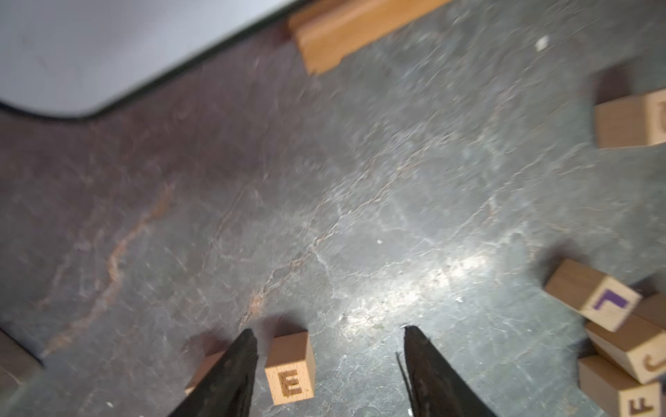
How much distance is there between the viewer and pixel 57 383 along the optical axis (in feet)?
0.64

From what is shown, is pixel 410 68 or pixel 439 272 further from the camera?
pixel 439 272

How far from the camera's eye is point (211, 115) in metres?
0.17

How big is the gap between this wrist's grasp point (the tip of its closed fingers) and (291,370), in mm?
93

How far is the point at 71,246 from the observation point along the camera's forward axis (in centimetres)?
17.9

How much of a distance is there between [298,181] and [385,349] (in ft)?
0.48

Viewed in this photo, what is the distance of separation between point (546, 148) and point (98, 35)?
0.864 ft

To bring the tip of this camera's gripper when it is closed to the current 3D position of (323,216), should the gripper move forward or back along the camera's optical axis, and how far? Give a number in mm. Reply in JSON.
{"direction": "forward", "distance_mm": 83}

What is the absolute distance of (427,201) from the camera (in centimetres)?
17.7

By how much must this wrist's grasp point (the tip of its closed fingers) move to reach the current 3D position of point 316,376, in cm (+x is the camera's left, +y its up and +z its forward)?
(1.2, -8.4, 10.3)

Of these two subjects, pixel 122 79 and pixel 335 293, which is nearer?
pixel 122 79

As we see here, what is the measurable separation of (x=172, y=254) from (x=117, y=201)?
54 millimetres

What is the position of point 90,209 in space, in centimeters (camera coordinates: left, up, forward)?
(18.0, -0.2, 17.5)

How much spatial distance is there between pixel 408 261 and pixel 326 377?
0.381ft

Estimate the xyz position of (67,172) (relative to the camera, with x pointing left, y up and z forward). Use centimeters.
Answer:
(19.2, 2.4, 17.1)

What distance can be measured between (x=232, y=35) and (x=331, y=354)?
0.700ft

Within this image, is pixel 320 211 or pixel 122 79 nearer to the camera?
pixel 122 79

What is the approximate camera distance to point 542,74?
165 millimetres

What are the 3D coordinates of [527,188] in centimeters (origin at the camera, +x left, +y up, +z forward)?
(-14.9, 1.3, 17.7)

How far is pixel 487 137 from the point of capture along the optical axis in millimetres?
171

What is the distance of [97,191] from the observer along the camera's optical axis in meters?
0.17

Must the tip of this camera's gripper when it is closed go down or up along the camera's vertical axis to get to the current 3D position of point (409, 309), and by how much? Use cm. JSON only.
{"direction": "down", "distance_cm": 2.7}

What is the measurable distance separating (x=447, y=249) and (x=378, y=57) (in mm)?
141

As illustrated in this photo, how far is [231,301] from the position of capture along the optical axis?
18.7 centimetres

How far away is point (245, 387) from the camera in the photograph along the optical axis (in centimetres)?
8.3

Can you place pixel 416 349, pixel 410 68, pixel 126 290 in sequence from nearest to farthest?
pixel 416 349 → pixel 410 68 → pixel 126 290

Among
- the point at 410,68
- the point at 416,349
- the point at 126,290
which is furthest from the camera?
the point at 126,290
